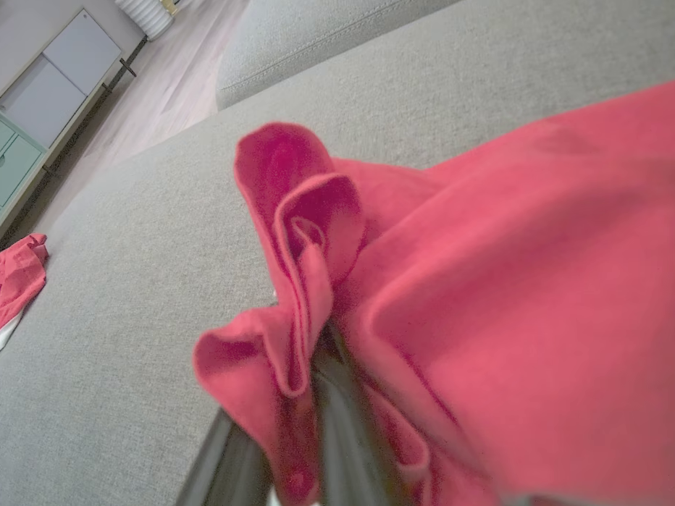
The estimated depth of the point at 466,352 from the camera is 89 mm.
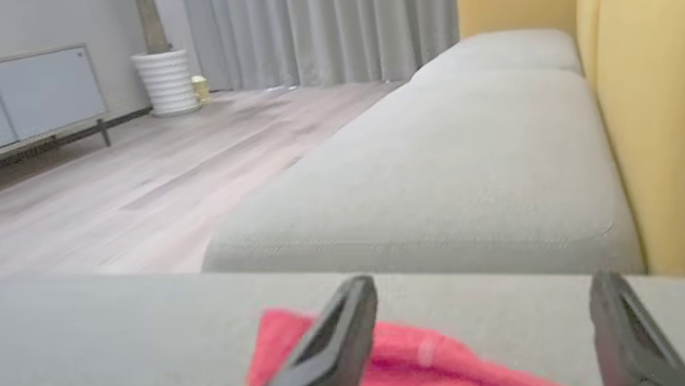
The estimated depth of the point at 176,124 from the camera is 3392 mm.
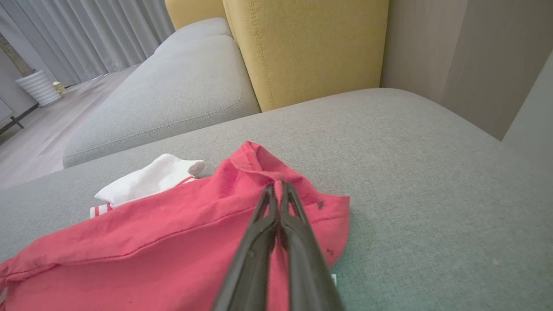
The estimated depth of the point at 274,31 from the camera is 412 mm.
